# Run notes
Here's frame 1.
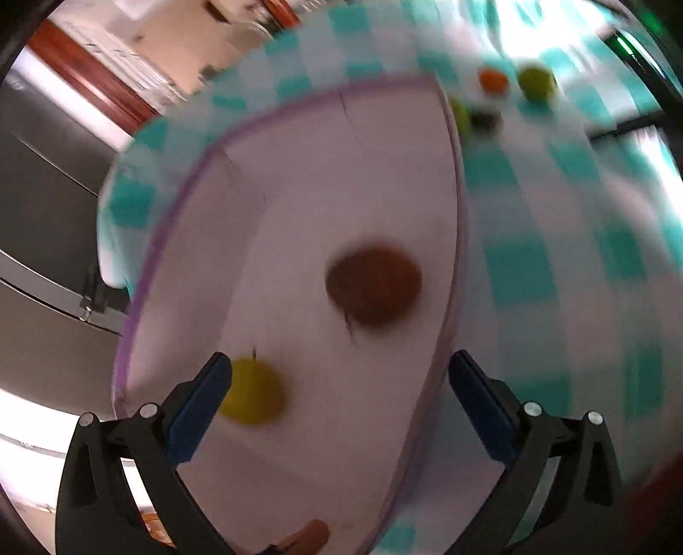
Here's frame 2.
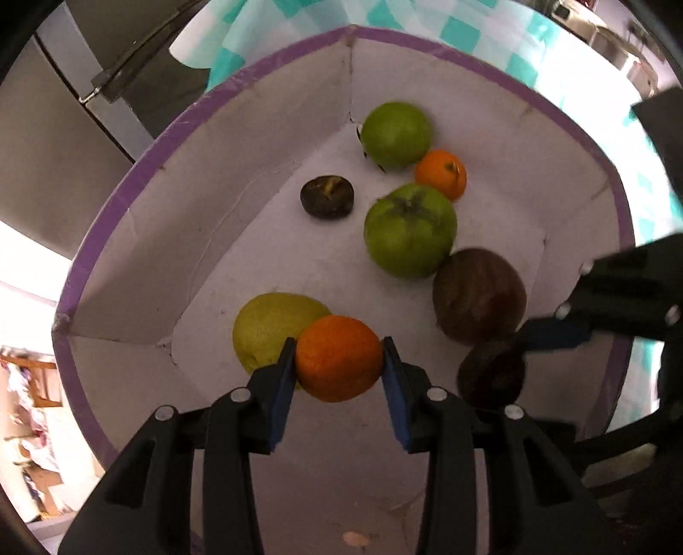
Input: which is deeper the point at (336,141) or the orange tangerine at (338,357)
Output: point at (336,141)
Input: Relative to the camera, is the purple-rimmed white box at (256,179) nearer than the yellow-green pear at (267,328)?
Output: Nope.
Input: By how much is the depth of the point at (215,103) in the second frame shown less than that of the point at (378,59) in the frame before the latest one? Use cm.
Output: 16
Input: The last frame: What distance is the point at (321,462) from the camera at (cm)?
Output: 16
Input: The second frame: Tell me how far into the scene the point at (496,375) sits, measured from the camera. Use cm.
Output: 10
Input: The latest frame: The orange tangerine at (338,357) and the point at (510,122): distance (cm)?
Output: 21
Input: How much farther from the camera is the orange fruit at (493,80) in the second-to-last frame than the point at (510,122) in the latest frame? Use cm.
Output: 8
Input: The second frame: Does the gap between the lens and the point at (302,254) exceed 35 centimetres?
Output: Nope.
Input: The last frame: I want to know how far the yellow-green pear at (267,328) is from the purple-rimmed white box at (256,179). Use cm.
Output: 12
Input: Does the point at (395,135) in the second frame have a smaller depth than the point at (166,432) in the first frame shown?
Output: Nope.
